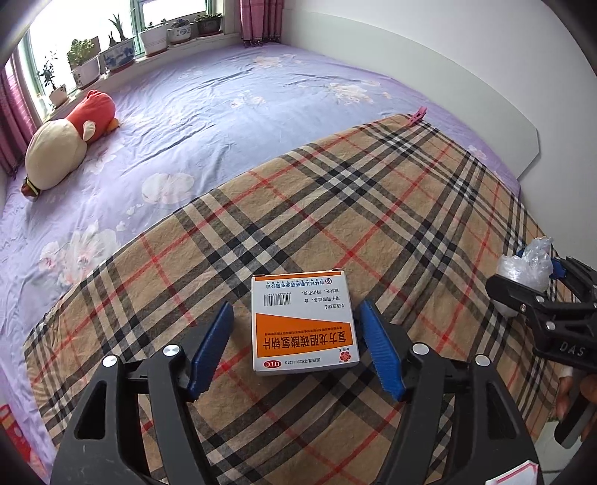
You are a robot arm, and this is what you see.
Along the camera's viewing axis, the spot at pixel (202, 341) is 0.078 m out.
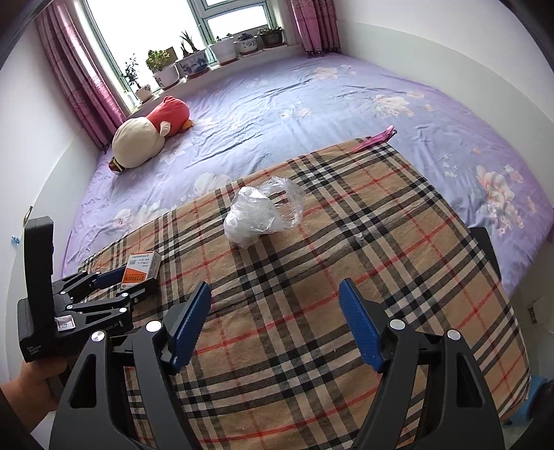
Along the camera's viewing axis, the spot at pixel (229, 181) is 0.661 m out.
